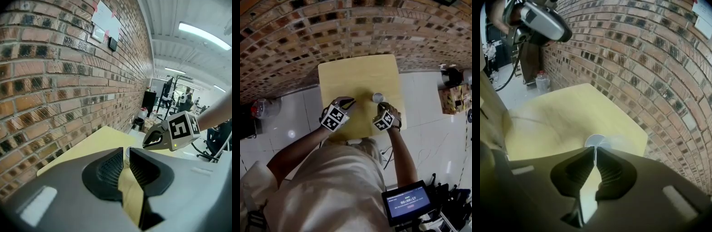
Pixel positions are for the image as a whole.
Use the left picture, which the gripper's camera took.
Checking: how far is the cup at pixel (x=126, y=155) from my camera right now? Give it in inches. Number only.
11.6
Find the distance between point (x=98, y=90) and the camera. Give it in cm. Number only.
47.4
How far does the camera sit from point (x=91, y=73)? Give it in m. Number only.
0.370
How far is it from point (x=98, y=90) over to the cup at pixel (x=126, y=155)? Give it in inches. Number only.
17.0
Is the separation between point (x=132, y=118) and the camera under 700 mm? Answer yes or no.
no
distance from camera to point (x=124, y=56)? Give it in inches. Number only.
22.7
